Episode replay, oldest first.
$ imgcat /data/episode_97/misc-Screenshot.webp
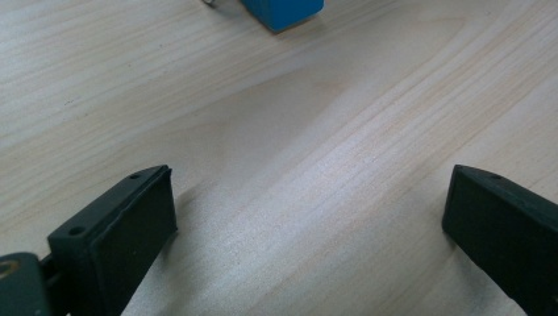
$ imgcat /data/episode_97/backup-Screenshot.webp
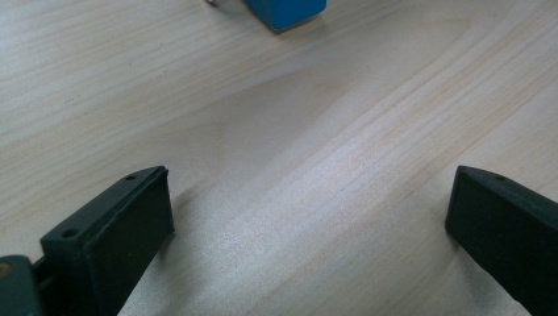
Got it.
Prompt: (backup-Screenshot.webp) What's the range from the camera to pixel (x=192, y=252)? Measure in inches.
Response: 3.7

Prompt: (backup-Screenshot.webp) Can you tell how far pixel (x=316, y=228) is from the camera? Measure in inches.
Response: 3.9

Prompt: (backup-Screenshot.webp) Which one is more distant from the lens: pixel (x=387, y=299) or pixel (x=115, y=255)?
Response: pixel (x=387, y=299)

